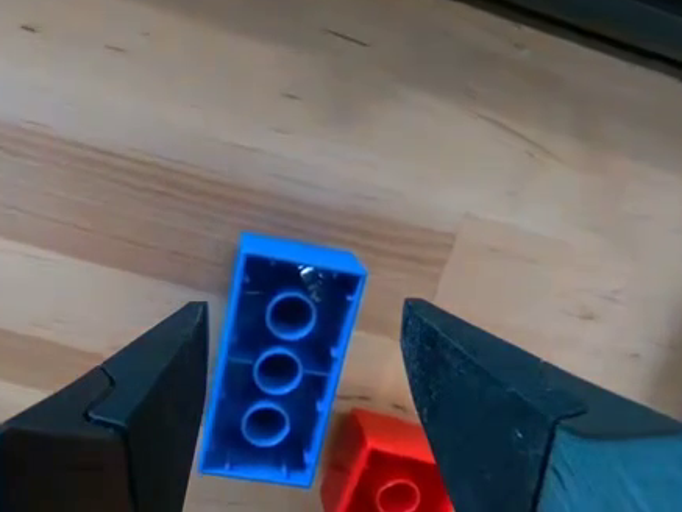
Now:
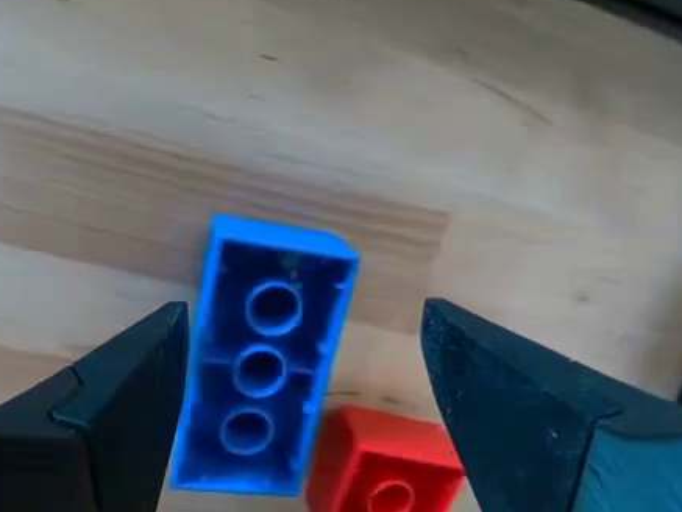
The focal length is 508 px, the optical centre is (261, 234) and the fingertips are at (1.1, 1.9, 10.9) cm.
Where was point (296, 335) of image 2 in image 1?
[311, 340]
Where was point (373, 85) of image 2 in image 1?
[385, 120]
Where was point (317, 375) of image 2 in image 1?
[329, 377]
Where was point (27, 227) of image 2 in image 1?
[83, 241]
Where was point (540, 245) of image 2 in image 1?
[544, 266]
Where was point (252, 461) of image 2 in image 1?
[270, 452]
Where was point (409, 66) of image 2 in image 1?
[418, 103]
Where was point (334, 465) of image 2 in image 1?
[345, 464]
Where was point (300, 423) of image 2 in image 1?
[314, 420]
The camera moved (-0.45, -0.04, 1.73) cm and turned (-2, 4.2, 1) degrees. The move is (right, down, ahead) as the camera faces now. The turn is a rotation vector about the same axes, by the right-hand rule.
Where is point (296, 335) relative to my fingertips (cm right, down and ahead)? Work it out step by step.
Same point in image 1: (311, 340)
Lens distortion: small
Without the rotation = (311, 340) rotated by (2, -4.2, -1) degrees = (275, 321)
Parallax in x = 275 - 296 = -21 px
Pixels from centre = 275 - 261 = 14 px
Depth = (focal length * move right - pixels from centre * move ahead) / parallax = (508 * (-0.45) - 14 * 1.73) / (-21) = (-228.6 - 24.22) / (-21) = -252.82 / (-21) = 12.0 cm
Right of the camera = (x - centre x) * depth / focal length = (296 - 261) * 12.0 / 508 = 0.8 cm
Down from the camera = (y - centre y) * depth / focal length = (335 - 234) * 12.0 / 508 = 2.4 cm
From the fingertips = (right, down, depth) - fingertips = (0.8, 2.4, 12.0) - (1.1, 1.9, 10.9) = (-0.3, 0.5, 1.1) cm
Between the fingers? maybe
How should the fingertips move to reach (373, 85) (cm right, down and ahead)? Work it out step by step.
Same point in image 1: (385, 120)
Lens distortion: small
Without the rotation = (385, 120) rotated by (2, -4.2, -1) degrees = (345, 101)
Parallax in x = 345 - 373 = -28 px
Pixels from centre = 345 - 261 = 84 px
Depth = (focal length * move right - pixels from centre * move ahead) / parallax = (508 * (-0.45) - 84 * 1.73) / (-28) = (-228.6 - 145.32) / (-28) = -373.92 / (-28) = 13.4 cm
Right of the camera = (x - centre x) * depth / focal length = (373 - 261) * 13.4 / 508 = 3.0 cm
Down from the camera = (y - centre y) * depth / focal length = (85 - 234) * 13.4 / 508 = -3.9 cm
From the fingertips = (right, down, depth) - fingertips = (3.0, -3.9, 13.4) - (1.1, 1.9, 10.9) = (1.9, -5.8, 2.5) cm
Between the fingers? no
